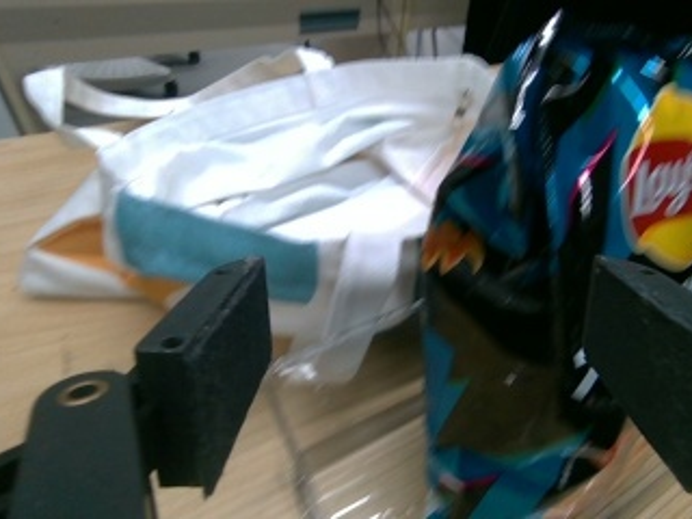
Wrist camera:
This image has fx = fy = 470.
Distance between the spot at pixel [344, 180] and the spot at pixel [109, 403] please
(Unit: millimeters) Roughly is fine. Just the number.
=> 344
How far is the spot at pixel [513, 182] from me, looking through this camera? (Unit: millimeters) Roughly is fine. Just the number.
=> 141
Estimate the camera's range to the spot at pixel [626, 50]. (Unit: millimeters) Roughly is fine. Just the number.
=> 134
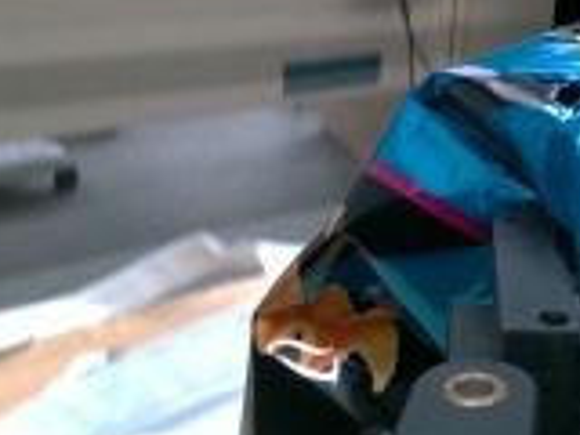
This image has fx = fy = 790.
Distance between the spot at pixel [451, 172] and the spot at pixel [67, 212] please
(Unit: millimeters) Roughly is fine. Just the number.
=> 1803
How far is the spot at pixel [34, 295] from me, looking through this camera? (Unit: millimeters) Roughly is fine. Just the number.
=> 1585
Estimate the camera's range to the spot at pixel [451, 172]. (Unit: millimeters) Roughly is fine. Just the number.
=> 129
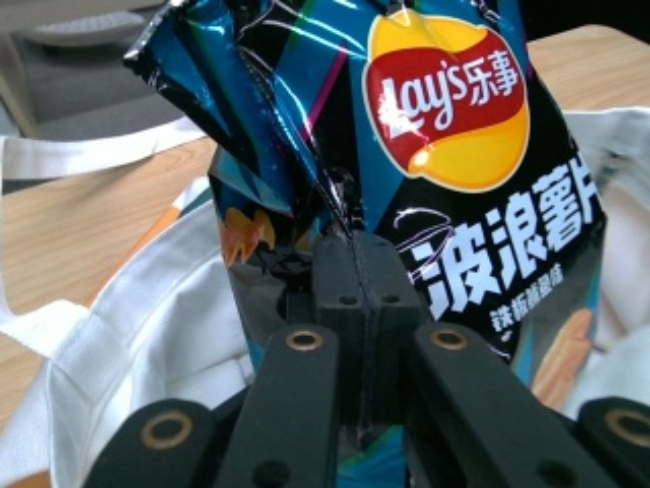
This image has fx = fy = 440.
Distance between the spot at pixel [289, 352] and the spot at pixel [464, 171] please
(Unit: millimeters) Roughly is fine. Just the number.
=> 80
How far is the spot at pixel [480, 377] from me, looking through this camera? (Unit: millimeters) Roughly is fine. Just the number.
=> 64
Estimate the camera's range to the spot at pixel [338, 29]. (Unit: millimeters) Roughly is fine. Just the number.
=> 106
